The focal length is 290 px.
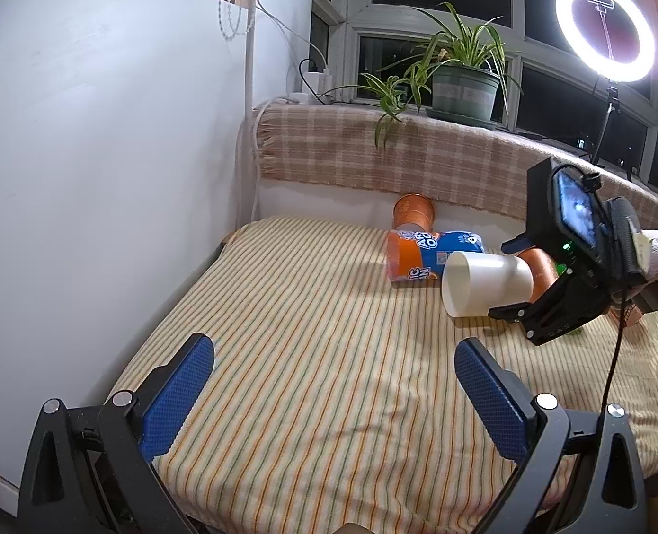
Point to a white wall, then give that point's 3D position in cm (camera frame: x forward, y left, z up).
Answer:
[94,170], at (20.1, 22.7, 9.1)

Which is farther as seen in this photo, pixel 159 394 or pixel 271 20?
pixel 271 20

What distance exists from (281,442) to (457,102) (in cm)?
56.3

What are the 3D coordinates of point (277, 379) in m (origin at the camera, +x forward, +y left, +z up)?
(0.230, 0.043, -0.094)

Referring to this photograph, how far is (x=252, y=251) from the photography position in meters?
0.41

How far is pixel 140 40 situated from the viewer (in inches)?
7.41

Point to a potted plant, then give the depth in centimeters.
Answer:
(466, 89), 41.2 centimeters

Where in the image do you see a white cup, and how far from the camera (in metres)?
(487,283), 0.264 metres

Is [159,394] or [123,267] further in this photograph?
[123,267]

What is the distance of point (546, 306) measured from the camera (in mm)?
199

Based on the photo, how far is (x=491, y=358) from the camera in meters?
0.09

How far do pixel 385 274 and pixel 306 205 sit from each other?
0.713ft

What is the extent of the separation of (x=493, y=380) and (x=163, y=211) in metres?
0.37

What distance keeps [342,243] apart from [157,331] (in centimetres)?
28.3

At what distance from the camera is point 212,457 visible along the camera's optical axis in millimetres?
162

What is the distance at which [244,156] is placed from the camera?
1.553ft

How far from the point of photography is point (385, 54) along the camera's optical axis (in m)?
0.93

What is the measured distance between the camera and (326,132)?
43.3 centimetres

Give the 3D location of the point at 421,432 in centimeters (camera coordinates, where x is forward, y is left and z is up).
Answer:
(18.9, -7.0, -12.7)

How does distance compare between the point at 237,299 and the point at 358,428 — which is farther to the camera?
the point at 237,299
